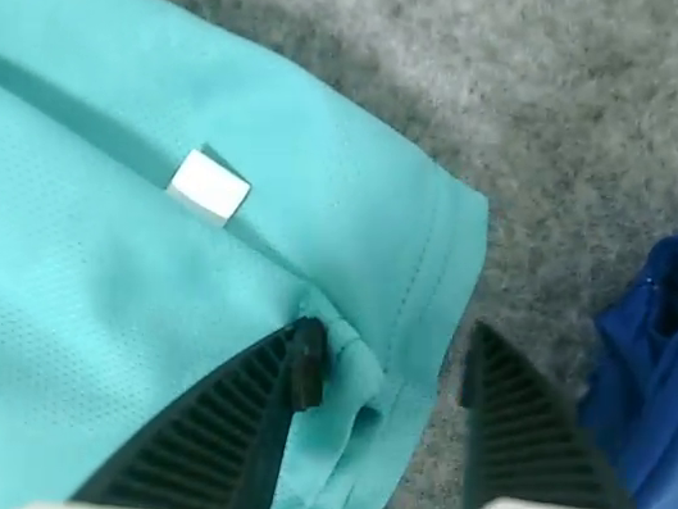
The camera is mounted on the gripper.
Q1. Is pixel (446, 507) out past 0.095 meters from the camera? Answer yes or no.
A1. yes

Q2. Measure the straight-line distance from pixel (318, 437) to pixel (159, 200).
A2. The segment joining pixel (318, 437) and pixel (159, 200) has a length of 0.062 meters.

Q3. Depth of pixel (318, 437) from the viewer?
A3. Pixel (318, 437) lies at roughly 0.130 meters from the camera.

Q4. Please determine how far apart pixel (446, 507) and pixel (669, 63) are.
A4. Pixel (446, 507) and pixel (669, 63) are 0.136 meters apart.

Q5. Of pixel (264, 94) and pixel (669, 63), which has the smaller depth?
A5. Between pixel (264, 94) and pixel (669, 63), the lens is nearest to pixel (264, 94).

